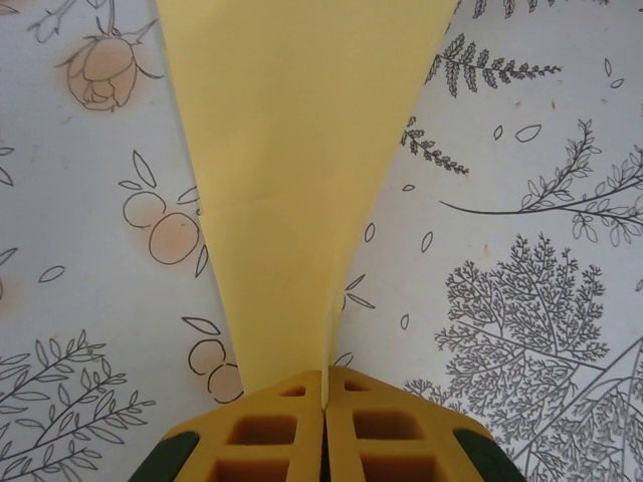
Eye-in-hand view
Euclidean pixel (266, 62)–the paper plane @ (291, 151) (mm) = 23
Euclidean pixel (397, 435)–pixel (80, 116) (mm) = 100
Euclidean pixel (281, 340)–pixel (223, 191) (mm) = 39
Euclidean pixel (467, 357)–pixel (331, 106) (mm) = 74
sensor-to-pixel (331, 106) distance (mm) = 100
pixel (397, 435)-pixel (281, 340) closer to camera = pixel (397, 435)
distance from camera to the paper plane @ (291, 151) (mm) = 98
